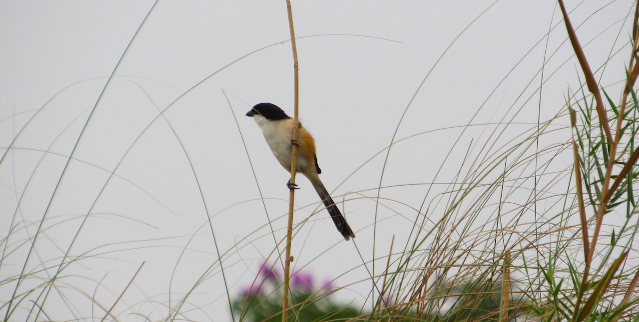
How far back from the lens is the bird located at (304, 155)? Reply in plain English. Looking through the camera, the bird located at (304, 155) is about 40.5 inches away.
